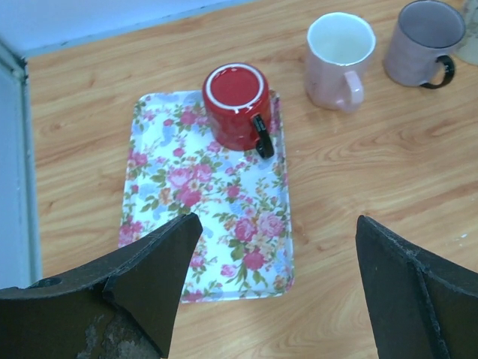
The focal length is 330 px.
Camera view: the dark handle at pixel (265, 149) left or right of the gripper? Left, no doubt.
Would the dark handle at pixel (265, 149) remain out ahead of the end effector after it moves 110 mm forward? Yes.
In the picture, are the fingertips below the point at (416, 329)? No.
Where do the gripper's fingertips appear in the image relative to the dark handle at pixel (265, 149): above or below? In the image, the gripper's fingertips are below the dark handle at pixel (265, 149).
